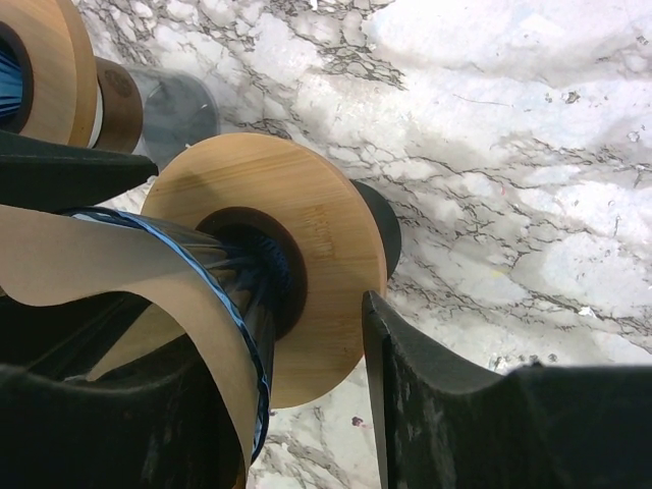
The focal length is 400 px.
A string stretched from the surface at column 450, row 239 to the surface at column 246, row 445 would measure 8.4 in.
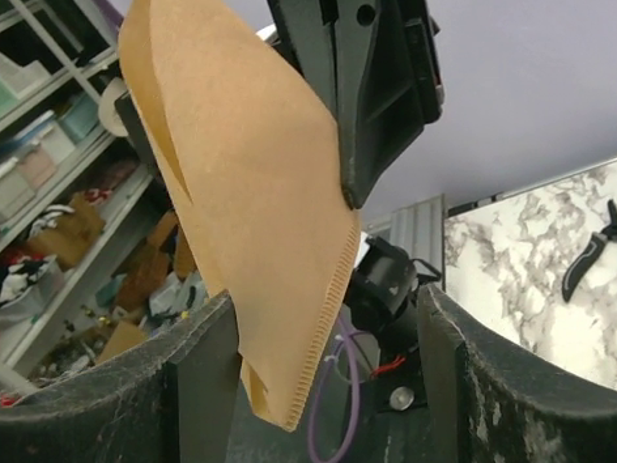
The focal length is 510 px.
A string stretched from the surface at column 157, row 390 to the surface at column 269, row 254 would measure 3.1 in.
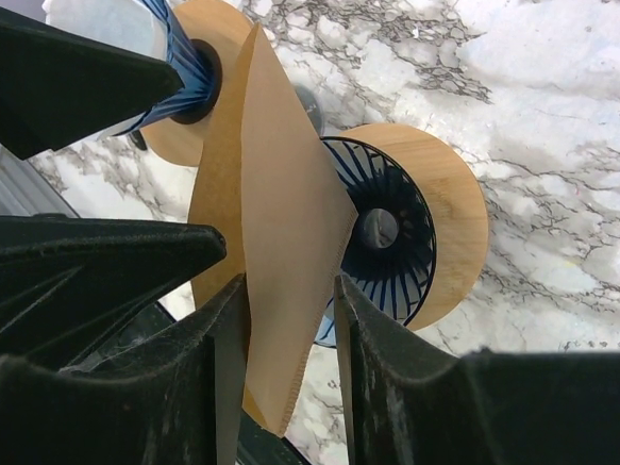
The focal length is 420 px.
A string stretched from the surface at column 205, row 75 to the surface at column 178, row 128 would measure 1.8 in.
